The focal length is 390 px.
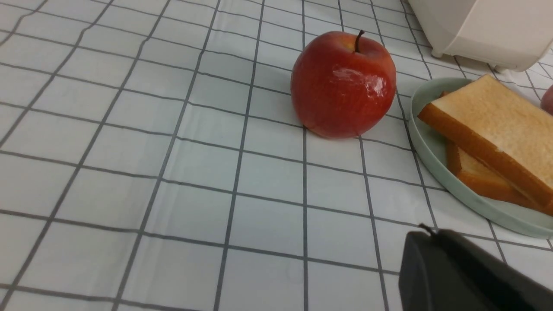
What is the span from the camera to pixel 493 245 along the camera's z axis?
0.895ft

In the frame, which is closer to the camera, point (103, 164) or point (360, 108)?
point (103, 164)

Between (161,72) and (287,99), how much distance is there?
0.10 meters

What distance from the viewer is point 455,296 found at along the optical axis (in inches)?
3.31

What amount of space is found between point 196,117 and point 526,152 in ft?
0.82

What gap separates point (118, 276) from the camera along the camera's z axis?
19.4 centimetres

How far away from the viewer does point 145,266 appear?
0.20 meters

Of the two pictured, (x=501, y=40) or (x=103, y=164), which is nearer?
(x=103, y=164)

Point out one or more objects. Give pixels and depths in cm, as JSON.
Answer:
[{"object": "bread machine", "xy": [488, 30], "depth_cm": 40.4}]

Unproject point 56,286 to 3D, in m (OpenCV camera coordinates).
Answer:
(-0.104, 0.059, 0.184)

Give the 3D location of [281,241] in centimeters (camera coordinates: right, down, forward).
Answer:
(0.2, 4.8, 23.1)

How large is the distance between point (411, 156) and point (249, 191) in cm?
14.4

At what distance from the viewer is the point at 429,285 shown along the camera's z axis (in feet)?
0.29

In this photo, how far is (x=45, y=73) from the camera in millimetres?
282

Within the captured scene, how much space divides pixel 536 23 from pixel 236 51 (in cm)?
30.9

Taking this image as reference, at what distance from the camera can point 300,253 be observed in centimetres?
22.8

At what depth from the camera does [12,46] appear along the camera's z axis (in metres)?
0.29

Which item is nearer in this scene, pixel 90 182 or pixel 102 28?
pixel 90 182
